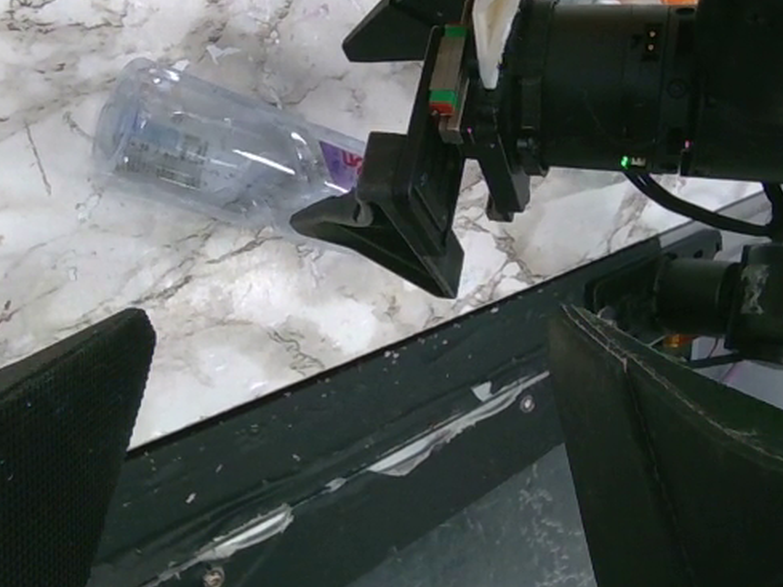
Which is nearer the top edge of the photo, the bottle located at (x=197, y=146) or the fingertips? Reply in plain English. The bottle located at (x=197, y=146) is closer to the top edge than the fingertips.
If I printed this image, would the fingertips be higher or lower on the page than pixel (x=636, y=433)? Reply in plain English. In the image, the fingertips appear higher than pixel (x=636, y=433).
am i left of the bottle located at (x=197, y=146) no
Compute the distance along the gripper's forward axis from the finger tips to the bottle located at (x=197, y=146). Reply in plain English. 165mm along the approach axis.
